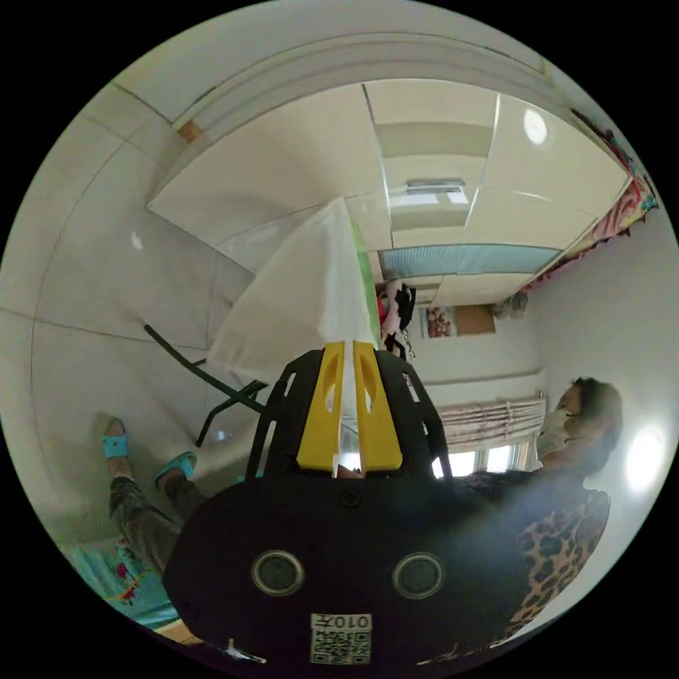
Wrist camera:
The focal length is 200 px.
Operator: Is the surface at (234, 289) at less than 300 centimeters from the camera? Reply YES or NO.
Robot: YES
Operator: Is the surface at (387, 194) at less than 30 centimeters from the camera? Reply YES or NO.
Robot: NO
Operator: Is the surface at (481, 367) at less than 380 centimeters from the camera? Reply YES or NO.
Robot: YES
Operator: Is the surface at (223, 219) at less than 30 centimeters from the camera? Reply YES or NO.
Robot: NO
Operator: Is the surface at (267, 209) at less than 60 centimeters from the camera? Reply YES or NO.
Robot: NO
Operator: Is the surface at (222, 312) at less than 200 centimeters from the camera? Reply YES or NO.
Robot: YES
